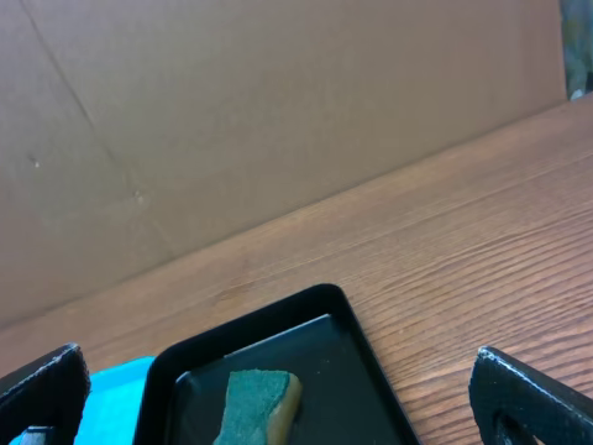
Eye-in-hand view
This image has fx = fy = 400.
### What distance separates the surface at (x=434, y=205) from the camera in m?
0.501 meters.

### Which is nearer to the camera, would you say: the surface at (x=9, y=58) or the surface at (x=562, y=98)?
The surface at (x=9, y=58).

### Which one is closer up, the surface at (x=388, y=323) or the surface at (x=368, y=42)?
The surface at (x=388, y=323).

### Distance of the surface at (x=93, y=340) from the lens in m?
0.516 meters.

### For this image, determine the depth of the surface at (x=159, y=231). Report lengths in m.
0.625 meters.

